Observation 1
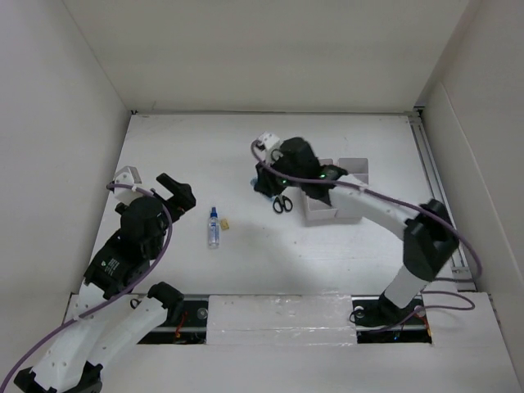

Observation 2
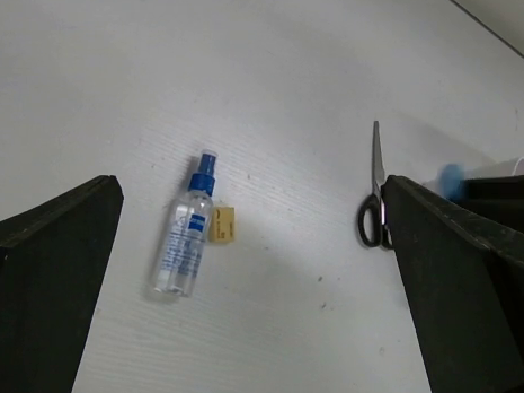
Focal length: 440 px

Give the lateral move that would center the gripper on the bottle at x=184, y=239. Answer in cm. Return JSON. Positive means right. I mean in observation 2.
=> {"right_cm": -7}
